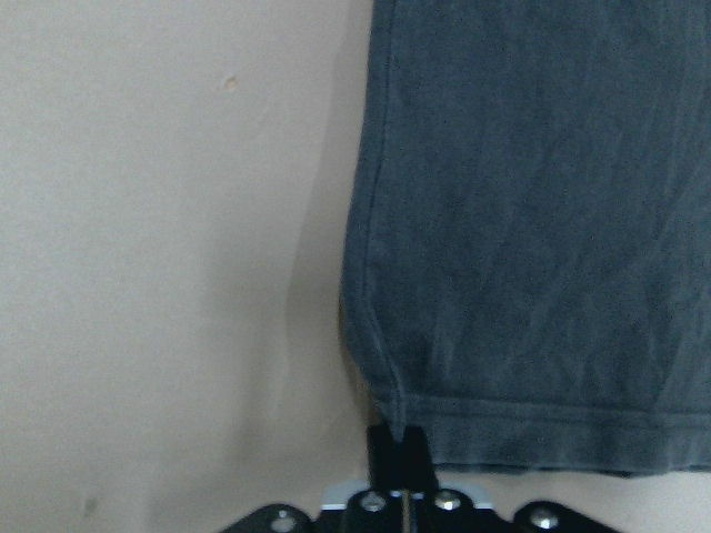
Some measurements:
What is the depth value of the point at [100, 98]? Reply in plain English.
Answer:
From the viewpoint of this photo, the point at [100, 98] is 134 millimeters away.
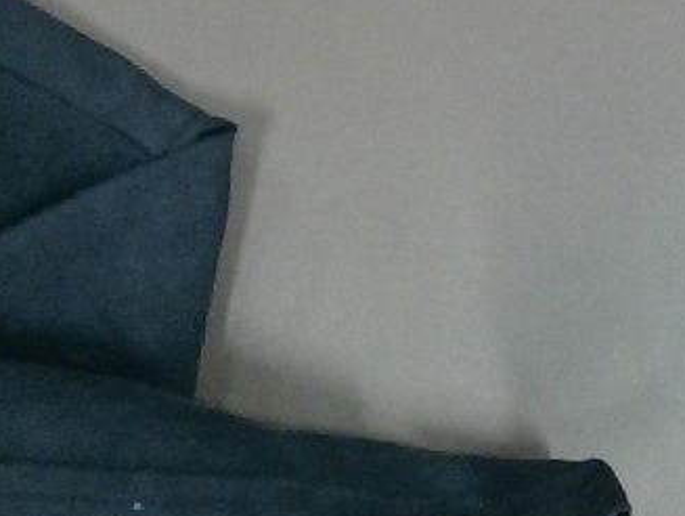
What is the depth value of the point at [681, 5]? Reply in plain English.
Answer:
From the viewpoint of this photo, the point at [681, 5] is 217 millimeters away.
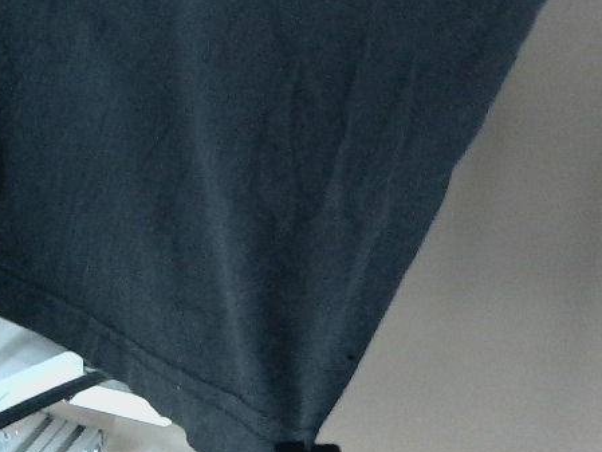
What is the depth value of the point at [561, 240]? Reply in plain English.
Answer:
From the viewpoint of this photo, the point at [561, 240] is 350 millimeters away.
